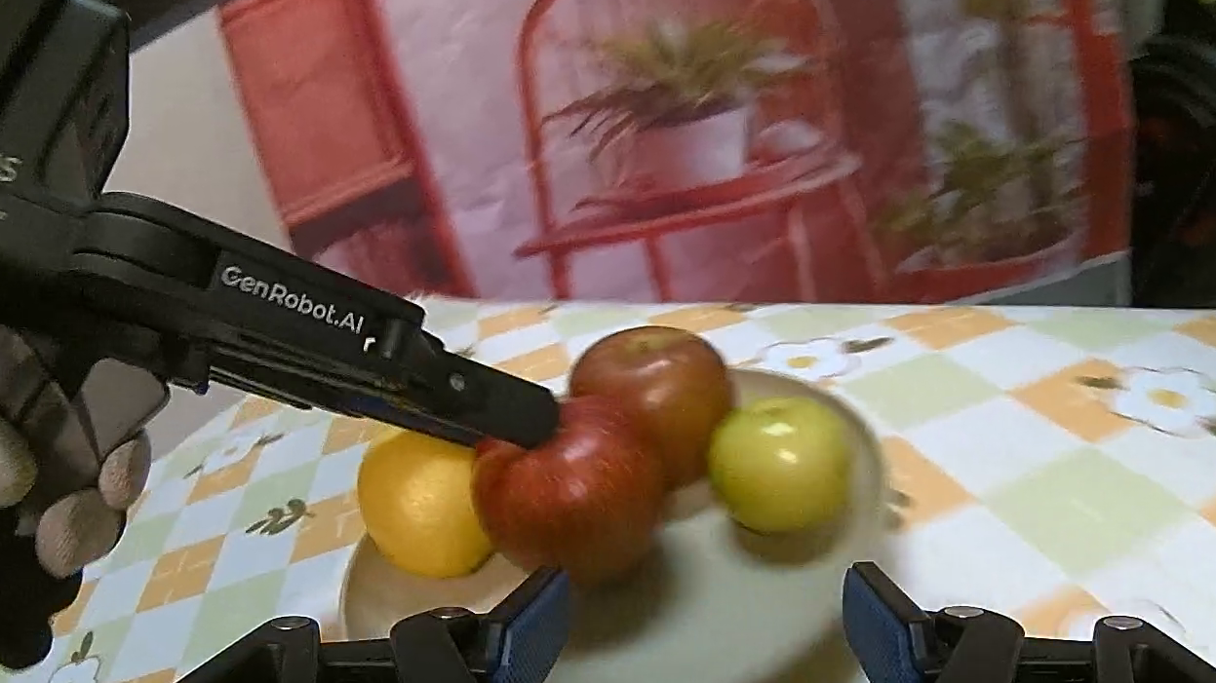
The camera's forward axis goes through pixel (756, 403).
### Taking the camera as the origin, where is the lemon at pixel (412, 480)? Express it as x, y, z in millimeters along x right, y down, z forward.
(-103, 25, 239)

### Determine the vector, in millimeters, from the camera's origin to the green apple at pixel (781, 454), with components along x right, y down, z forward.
(23, 14, 227)

